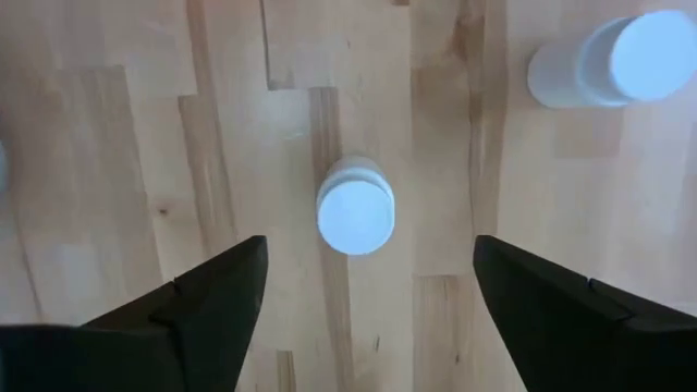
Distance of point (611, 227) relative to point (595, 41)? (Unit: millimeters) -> 136 mm
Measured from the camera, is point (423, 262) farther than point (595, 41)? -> Yes
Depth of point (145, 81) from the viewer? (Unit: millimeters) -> 217 mm
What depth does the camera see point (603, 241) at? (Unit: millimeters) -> 235 mm
